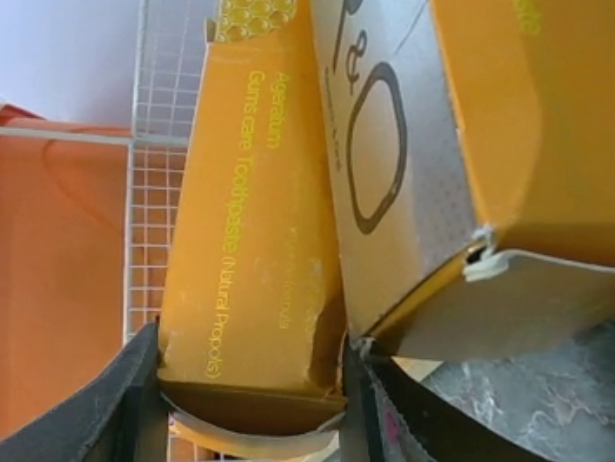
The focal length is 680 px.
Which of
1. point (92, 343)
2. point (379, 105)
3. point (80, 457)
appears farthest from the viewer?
point (92, 343)

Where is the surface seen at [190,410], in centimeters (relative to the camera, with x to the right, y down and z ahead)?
(-2.2, 3.4, 12.7)

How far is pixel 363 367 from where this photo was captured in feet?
0.367

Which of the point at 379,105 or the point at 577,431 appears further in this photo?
the point at 577,431

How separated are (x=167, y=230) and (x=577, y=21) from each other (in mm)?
303

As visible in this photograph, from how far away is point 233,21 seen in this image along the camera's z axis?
6.55 inches

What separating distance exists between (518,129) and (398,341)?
50 millimetres

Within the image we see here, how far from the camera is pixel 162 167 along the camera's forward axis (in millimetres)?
403

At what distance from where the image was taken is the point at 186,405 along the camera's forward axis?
0.126m

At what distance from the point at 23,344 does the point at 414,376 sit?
0.890 feet

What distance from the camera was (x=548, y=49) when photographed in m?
0.093

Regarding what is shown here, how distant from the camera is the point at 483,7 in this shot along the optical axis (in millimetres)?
96

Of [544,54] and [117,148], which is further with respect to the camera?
[117,148]

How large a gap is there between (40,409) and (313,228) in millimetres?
316

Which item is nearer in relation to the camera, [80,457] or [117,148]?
[80,457]

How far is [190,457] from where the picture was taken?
0.419 meters

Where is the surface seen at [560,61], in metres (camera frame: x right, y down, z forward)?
(0.033, -0.023, 0.092)

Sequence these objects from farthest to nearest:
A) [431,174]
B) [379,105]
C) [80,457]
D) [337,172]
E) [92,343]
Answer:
[92,343]
[337,172]
[379,105]
[431,174]
[80,457]

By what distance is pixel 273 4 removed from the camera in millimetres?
168

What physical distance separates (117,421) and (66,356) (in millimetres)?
328

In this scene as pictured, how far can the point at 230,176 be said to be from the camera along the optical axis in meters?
0.144

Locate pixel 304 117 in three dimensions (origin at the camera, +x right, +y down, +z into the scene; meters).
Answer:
(-0.001, -0.025, 0.151)
